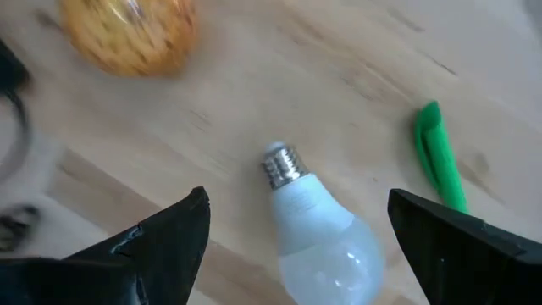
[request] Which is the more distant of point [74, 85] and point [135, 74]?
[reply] point [74, 85]
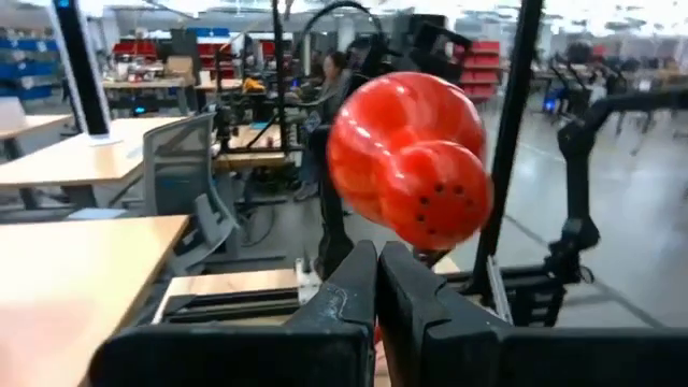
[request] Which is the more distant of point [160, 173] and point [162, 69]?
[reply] point [162, 69]
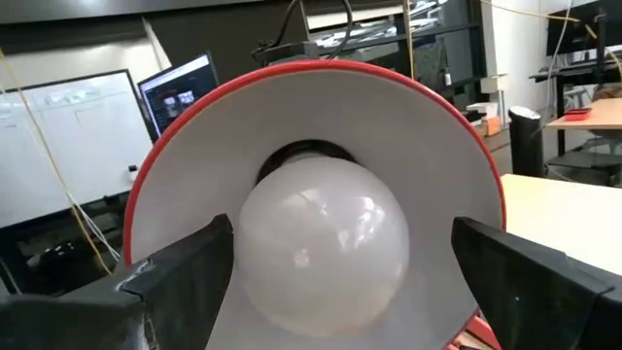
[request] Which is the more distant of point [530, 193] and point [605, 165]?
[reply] point [605, 165]
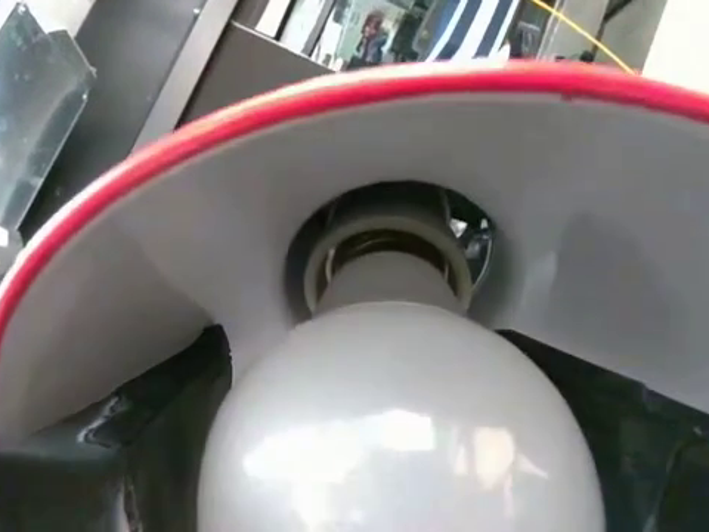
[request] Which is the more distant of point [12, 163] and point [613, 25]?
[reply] point [613, 25]
